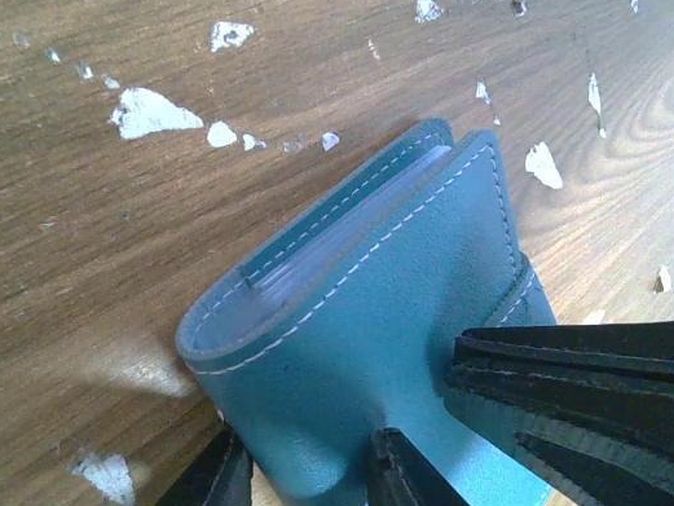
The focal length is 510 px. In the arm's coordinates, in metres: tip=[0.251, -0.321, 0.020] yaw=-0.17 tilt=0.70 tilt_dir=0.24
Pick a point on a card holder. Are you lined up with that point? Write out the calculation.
Card holder: pixel (320, 344)
Going straight down, the gripper lands at: (308, 460)
Gap right in the picture ≈ -0.006 m (measured in the arm's xy plane; from this camera angle, the point appears right of the landing spot)
Gap up in the picture ≈ 0.026 m
Picture right, in the arm's axes = (cos(yaw), sin(yaw)) = (cos(-0.17), sin(-0.17)) = (0.986, -0.169)
Picture up, in the arm's axes = (-sin(yaw), cos(yaw)) = (0.169, 0.986)
Move = gap right × picture right + gap up × picture up = -0.006 × (0.986, -0.169) + 0.026 × (0.169, 0.986) = (-0.002, 0.027) m
New position = tip + move = (0.251, -0.321) + (-0.002, 0.027) = (0.249, -0.294) m
Distance to move = √((-0.002)² + 0.027²) = 0.027 m
Lined up (within 0.02 m)? 0.027 ≥ 0.02, so no
